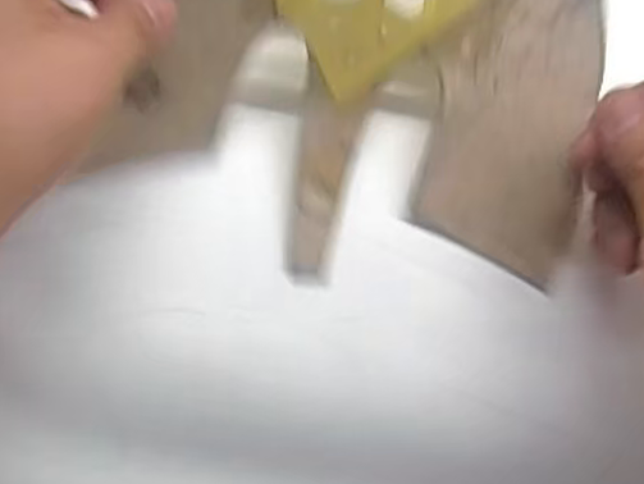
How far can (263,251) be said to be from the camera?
375 millimetres

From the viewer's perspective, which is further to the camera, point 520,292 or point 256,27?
point 520,292

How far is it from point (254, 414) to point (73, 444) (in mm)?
78

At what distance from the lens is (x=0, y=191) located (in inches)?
10.16

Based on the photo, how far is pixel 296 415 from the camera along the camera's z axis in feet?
1.238

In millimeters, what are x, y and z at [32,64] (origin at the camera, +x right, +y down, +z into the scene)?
(-86, -53, 256)

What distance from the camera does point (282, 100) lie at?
14.46 inches

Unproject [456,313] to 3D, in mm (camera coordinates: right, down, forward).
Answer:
(58, 32, 392)

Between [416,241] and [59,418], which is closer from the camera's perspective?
[59,418]

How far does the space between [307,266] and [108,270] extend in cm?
8.5

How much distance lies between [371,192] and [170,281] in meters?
0.094

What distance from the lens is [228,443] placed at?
0.372 metres

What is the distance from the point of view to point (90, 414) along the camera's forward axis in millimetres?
355

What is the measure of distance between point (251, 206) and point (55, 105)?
0.125m

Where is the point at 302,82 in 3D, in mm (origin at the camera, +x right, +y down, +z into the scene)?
(-9, -65, 364)

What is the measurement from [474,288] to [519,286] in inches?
0.77

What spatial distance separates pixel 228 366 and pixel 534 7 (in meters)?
0.194

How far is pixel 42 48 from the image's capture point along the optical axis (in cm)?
25.9

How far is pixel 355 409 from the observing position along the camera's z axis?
383mm

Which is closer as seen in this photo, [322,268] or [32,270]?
[32,270]

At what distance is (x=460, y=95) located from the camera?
380 mm
